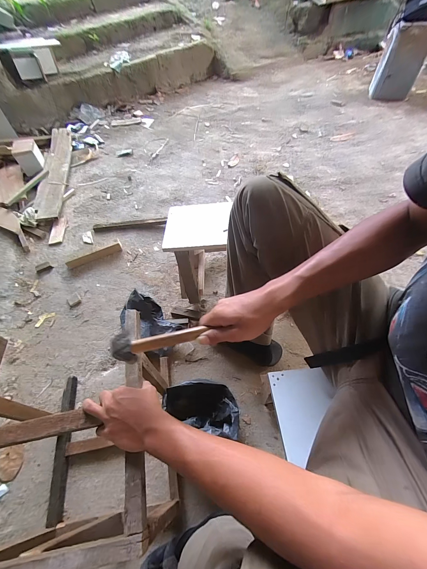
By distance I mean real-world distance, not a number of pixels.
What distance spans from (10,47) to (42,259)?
1.57m

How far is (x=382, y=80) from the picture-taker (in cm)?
168.7

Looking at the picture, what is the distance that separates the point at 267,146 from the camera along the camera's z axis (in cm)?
152.0

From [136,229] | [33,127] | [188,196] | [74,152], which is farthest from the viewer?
[33,127]

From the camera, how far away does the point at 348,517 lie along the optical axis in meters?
0.18

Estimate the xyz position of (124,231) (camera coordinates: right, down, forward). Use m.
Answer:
(-0.421, -0.248, 1.127)

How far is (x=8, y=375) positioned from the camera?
763mm

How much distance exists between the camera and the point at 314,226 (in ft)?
1.40

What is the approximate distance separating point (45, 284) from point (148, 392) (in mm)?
853

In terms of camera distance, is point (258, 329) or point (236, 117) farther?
point (236, 117)

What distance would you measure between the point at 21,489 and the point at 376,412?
0.85 metres

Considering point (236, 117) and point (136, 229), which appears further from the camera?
point (236, 117)

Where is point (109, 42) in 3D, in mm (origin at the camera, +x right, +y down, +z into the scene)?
(-807, -1869, 1922)

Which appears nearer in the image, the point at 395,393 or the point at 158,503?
the point at 395,393

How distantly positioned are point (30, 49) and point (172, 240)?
188.9 cm

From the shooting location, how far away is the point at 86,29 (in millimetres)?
1920

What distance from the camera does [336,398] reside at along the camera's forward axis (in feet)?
1.31

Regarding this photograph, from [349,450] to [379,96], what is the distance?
234.9cm

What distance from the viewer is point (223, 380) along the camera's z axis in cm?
72.1

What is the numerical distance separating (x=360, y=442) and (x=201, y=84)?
2510 mm

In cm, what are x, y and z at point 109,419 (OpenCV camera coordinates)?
(-15.9, 20.8, 35.5)

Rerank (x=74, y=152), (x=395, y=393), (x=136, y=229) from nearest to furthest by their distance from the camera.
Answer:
(x=395, y=393), (x=136, y=229), (x=74, y=152)

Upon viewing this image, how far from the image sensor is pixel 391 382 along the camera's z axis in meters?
0.34
